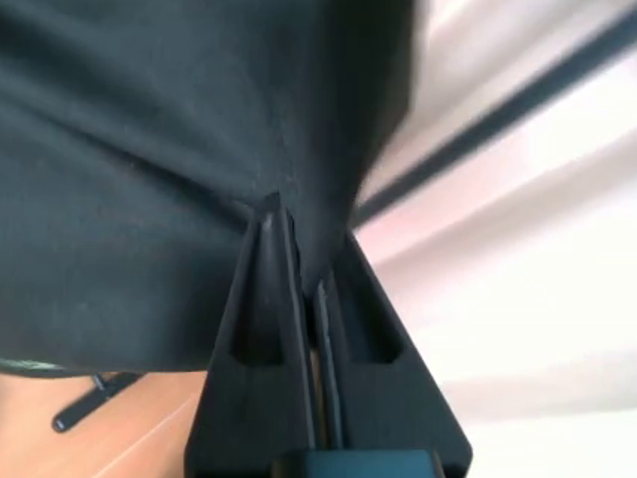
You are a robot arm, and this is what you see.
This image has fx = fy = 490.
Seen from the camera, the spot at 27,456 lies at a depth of 0.905m.
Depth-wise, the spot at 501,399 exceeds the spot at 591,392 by 0.108m.
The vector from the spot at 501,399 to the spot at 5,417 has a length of 0.924m.
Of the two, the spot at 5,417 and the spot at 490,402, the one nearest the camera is the spot at 490,402.
